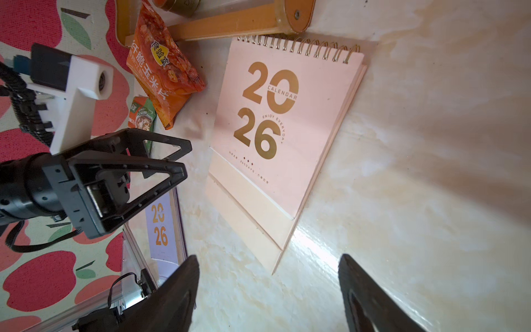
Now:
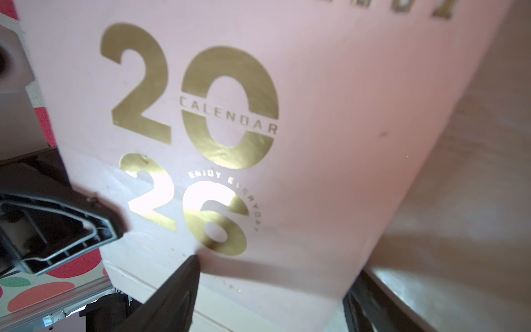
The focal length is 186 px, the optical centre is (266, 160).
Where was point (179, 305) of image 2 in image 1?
on the gripper
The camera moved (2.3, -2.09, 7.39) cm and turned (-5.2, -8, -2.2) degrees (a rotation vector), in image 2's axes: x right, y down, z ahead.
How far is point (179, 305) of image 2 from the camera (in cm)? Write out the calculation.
Match in image 1: it moves with the camera, so can't triangulate
Depth by eye ≈ 8.2 cm
